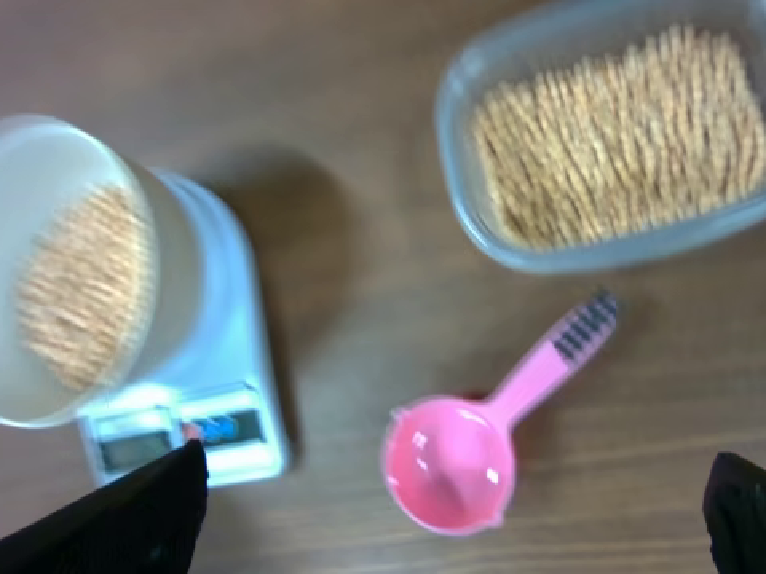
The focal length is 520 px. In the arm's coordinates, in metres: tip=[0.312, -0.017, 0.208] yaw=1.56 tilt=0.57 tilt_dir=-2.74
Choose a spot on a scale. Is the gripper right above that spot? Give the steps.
Scale: pixel (205, 399)
Going straight down, the gripper lands at: (545, 381)
Offset right in the picture ≈ -0.225 m
Offset up in the picture ≈ -0.021 m
Picture right, in the arm's axes = (cos(yaw), sin(yaw)) = (cos(1.56), sin(1.56)) = (0.011, 1.000)
Picture up, in the arm's axes = (-sin(yaw), cos(yaw)) = (-1.000, 0.011)
Move = offset right * picture right + offset up * picture up = -0.225 * (0.011, 1.000) + (-0.021) * (-1.000, 0.011) = (0.019, -0.225) m
Target = tip + move = (0.312, -0.017) + (0.019, -0.225) = (0.331, -0.242) m
Length of the move = sqrt(0.019^2 + (-0.225)^2) = 0.226 m
Lined up (within 0.02 m)? 0.226 >= 0.02, so no
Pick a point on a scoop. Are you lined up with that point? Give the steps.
Scoop: pixel (450, 459)
Going straight down, the gripper lands at: (545, 381)
Offset right in the picture ≈ -0.055 m
Offset up in the picture ≈ -0.049 m
Picture right, in the arm's axes = (cos(yaw), sin(yaw)) = (cos(1.56), sin(1.56)) = (0.011, 1.000)
Picture up, in the arm's axes = (-sin(yaw), cos(yaw)) = (-1.000, 0.011)
Move = offset right * picture right + offset up * picture up = -0.055 * (0.011, 1.000) + (-0.049) * (-1.000, 0.011) = (0.048, -0.056) m
Target = tip + move = (0.312, -0.017) + (0.048, -0.056) = (0.360, -0.073) m
Length of the move = sqrt(0.048^2 + (-0.056)^2) = 0.074 m
Lined up (within 0.02 m)? 0.074 >= 0.02, so no
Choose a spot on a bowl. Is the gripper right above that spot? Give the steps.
Bowl: pixel (570, 31)
Going straight down, the gripper lands at: (545, 381)
Offset right in the picture ≈ 0.017 m
Offset up in the picture ≈ 0.169 m
Picture right, in the arm's axes = (cos(yaw), sin(yaw)) = (cos(1.56), sin(1.56)) = (0.011, 1.000)
Picture up, in the arm's axes = (-sin(yaw), cos(yaw)) = (-1.000, 0.011)
Move = offset right * picture right + offset up * picture up = 0.017 * (0.011, 1.000) + 0.169 * (-1.000, 0.011) = (-0.169, 0.019) m
Target = tip + move = (0.312, -0.017) + (-0.169, 0.019) = (0.143, 0.002) m
Length of the move = sqrt((-0.169)^2 + 0.019^2) = 0.170 m
Lined up (within 0.02 m)? 0.170 >= 0.02, so no
